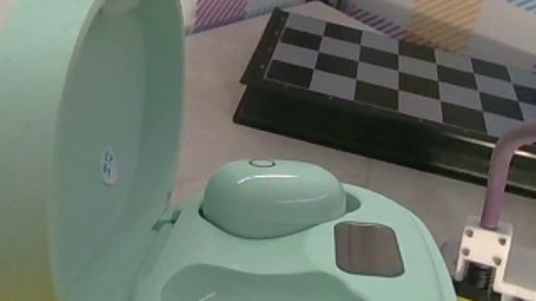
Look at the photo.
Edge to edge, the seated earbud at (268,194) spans 1.1 centimetres.
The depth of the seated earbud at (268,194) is 9.0 centimetres.
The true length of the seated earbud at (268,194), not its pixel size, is 2.0 centimetres.
